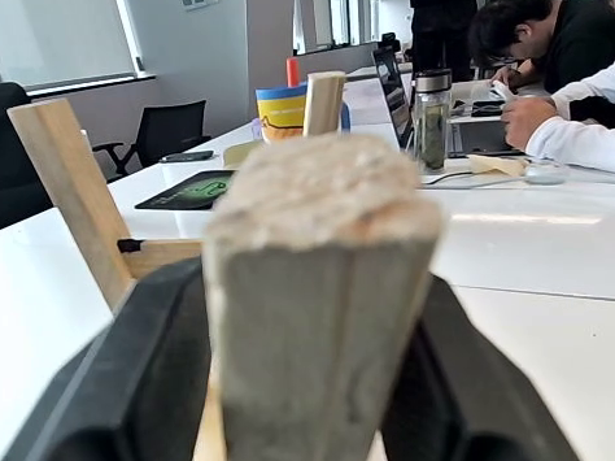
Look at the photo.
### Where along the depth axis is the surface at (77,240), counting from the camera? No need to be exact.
From the viewpoint of this photo, the surface at (77,240) is 24 cm away.

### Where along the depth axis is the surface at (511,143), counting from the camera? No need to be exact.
From the viewpoint of this photo, the surface at (511,143) is 83 cm away.

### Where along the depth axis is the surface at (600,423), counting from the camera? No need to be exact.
From the viewpoint of this photo, the surface at (600,423) is 26 cm away.

